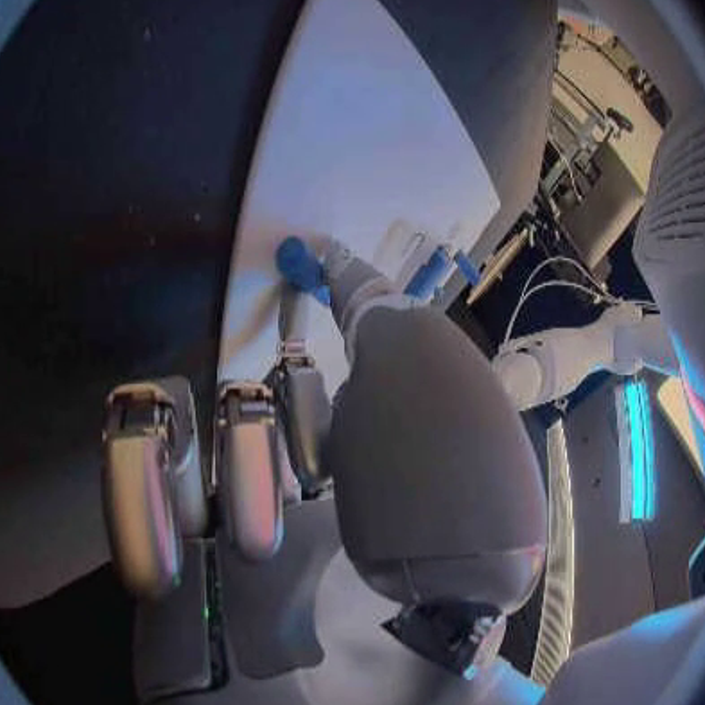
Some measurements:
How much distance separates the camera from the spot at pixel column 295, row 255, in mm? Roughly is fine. 102 mm.
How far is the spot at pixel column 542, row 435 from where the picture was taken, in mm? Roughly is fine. 2662 mm.
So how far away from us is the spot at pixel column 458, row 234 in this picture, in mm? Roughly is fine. 249 mm.
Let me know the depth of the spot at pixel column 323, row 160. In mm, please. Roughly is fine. 83 mm.
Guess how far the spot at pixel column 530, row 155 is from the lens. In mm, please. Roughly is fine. 252 mm.
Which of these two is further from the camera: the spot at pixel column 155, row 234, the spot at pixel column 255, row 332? The spot at pixel column 255, row 332.
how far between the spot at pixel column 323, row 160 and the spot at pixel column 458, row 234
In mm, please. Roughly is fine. 217 mm.
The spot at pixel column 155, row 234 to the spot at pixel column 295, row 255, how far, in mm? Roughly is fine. 58 mm.
